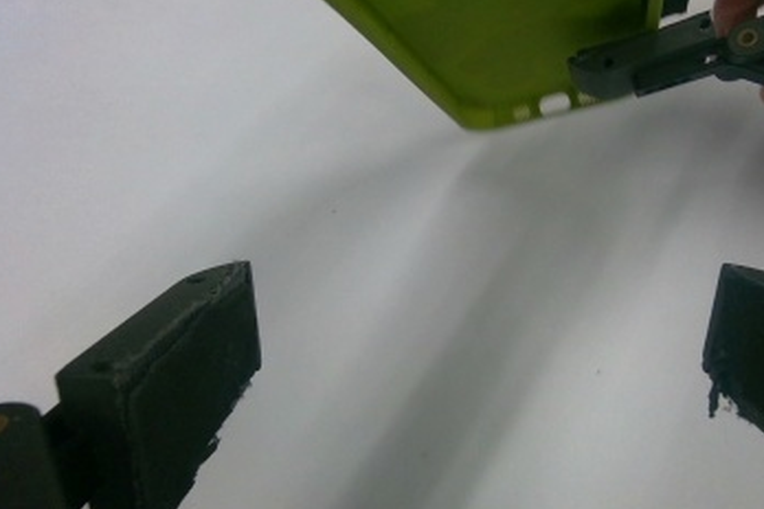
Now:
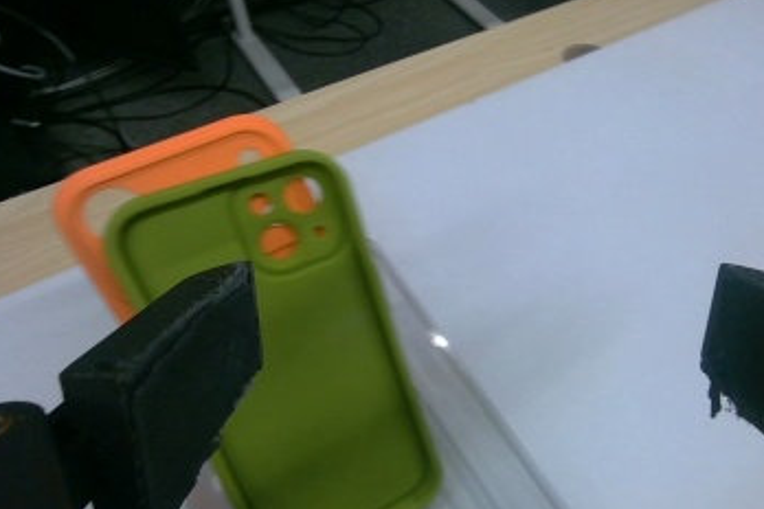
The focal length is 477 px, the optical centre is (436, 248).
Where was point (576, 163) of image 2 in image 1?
[120, 36]
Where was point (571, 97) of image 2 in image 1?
out of view
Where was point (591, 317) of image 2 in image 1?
[128, 233]
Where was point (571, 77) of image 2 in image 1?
out of view
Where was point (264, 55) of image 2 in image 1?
out of view
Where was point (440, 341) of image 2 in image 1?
out of view
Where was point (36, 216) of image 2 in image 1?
out of view
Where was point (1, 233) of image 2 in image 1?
out of view
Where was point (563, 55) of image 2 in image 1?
out of view
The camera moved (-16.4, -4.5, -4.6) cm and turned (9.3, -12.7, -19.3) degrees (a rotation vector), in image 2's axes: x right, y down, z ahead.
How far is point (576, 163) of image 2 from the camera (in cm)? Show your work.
In image 1: (120, 36)
Lens distortion: small
Corrected for the turn = (120, 36) rotated by (-9.3, 12.7, 19.3) degrees = (327, 76)
Parallax in x = 327 - 576 = -249 px
Pixels from centre = 327 - 436 = -109 px
Depth = (focal length × move right - pixels from centre × move ahead) / parallax = (477 × (-16.4) - (-109) × (-4.6)) / (-249) = (-7822.8 - 501.4) / (-249) = -8324.2 / (-249) = 33.4 cm
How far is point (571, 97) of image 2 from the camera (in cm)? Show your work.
In image 1: out of view, so can't triangulate
Depth ≈ 37.2 cm
